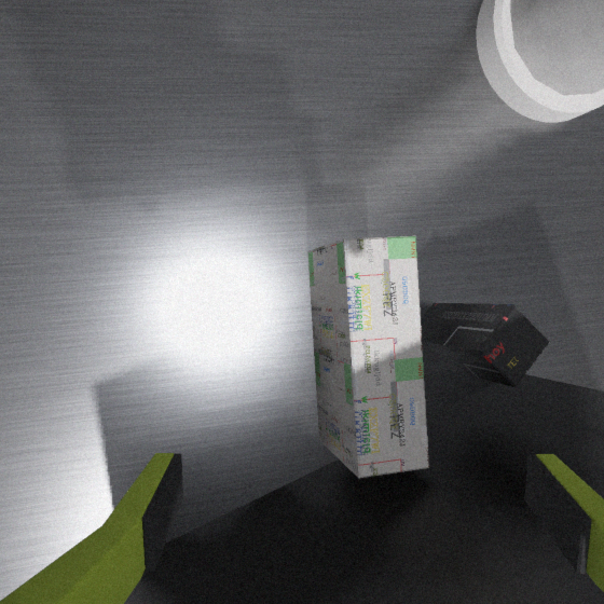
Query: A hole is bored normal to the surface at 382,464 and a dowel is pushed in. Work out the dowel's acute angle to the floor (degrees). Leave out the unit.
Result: 90
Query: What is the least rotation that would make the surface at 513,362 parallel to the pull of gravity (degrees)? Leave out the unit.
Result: 90
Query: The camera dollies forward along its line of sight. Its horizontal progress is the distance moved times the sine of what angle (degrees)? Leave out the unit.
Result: 13
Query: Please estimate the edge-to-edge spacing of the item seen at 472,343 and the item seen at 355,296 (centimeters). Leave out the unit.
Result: 1.9
